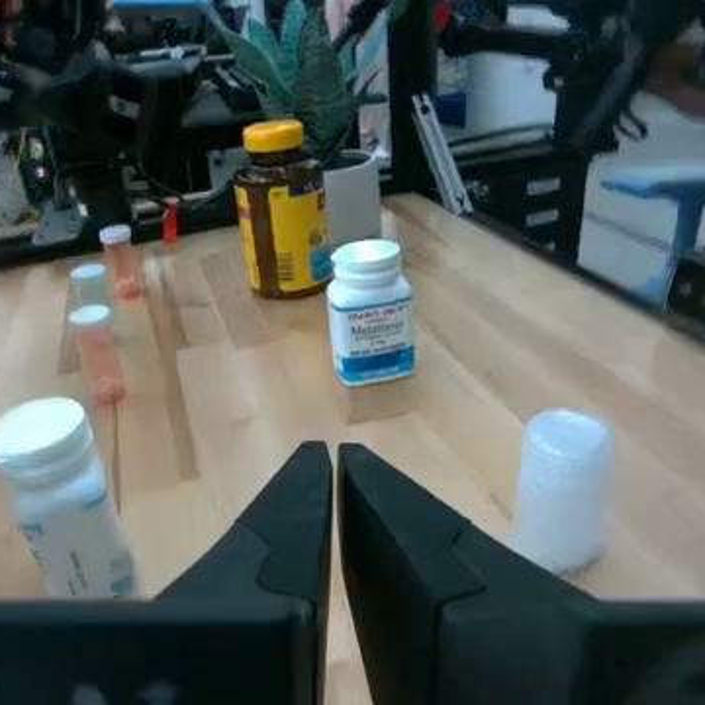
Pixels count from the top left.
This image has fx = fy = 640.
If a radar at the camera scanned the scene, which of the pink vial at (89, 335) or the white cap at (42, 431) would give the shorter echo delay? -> The white cap
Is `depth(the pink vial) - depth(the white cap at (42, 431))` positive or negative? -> Positive
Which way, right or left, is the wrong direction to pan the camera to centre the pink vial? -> Right
